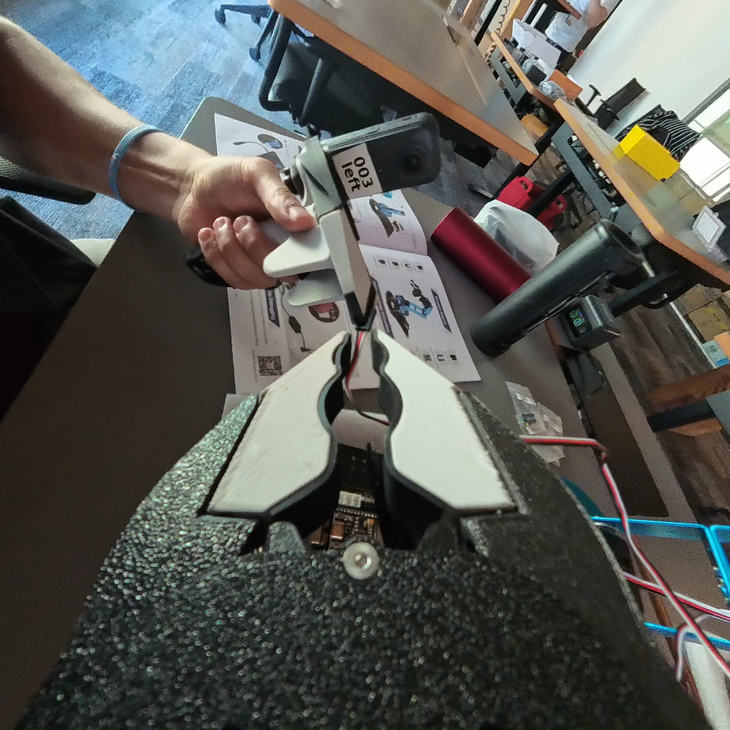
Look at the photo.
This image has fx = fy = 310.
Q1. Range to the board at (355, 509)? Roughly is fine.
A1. 21 cm

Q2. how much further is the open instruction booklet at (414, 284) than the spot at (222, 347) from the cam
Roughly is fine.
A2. 15 cm

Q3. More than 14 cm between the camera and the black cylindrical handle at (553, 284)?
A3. yes

